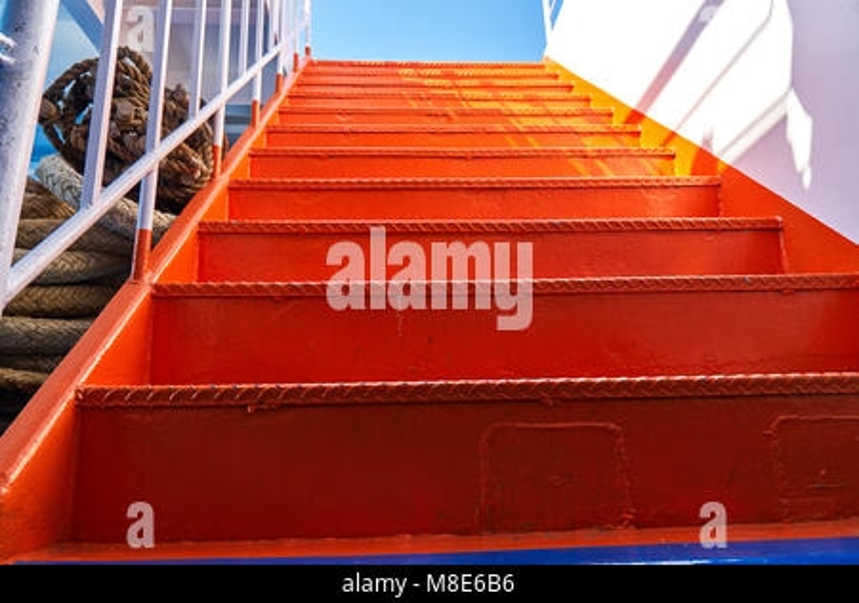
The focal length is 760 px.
Give me the longest visible dimension of the textured anti-slip strip at pixel <514, 224>. (in metres) Format: JSON Answer: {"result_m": 0.98}
I'd like the real length of the stair step at pixel <543, 235>, please. (in metres) Format: JSON Answer: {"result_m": 0.96}
How long is the stair riser at pixel <501, 353> in reality? (in metres) Format: JSON Answer: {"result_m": 0.99}
